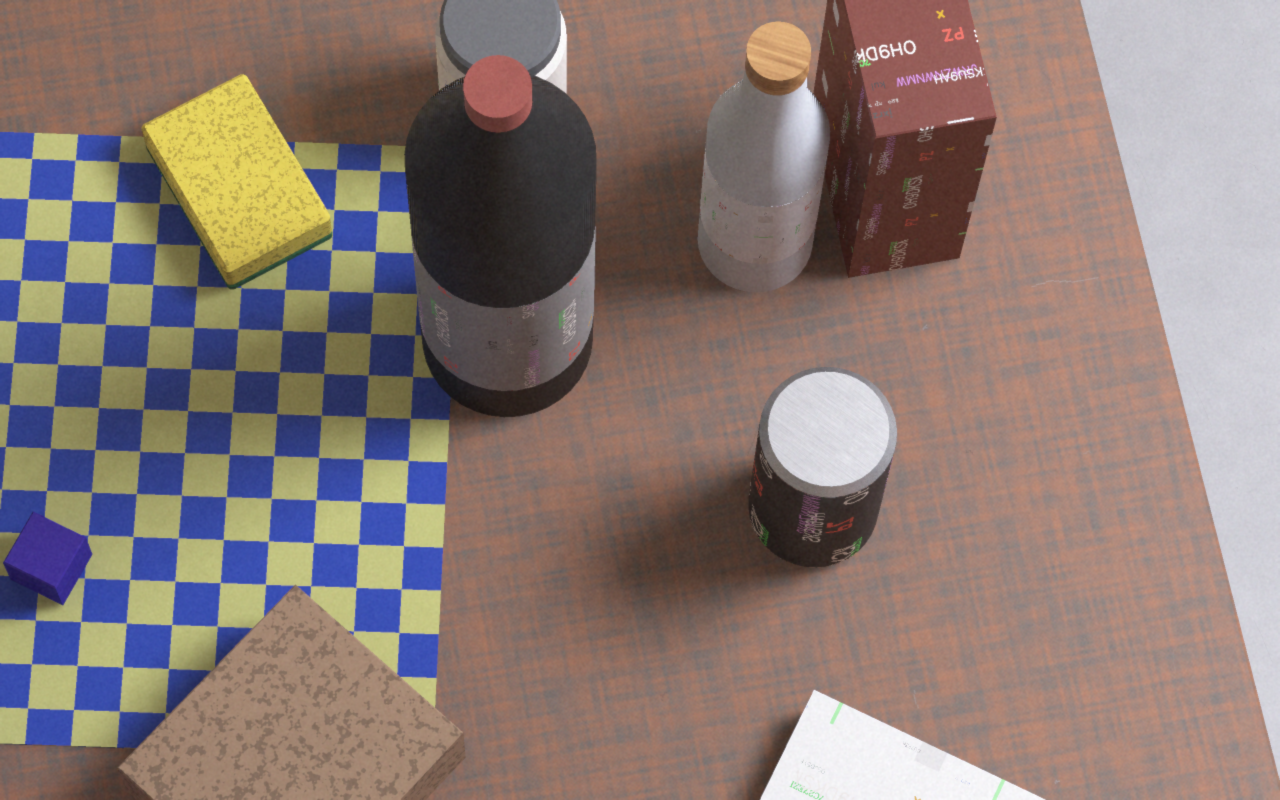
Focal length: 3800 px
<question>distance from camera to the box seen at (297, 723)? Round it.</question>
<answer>1.8 m</answer>
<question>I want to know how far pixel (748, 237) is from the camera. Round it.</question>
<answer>1.9 m</answer>
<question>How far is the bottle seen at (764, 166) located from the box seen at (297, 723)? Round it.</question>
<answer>0.4 m</answer>
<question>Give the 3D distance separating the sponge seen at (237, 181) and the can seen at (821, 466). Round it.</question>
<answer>0.4 m</answer>
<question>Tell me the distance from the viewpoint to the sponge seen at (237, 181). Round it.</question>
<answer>2.0 m</answer>
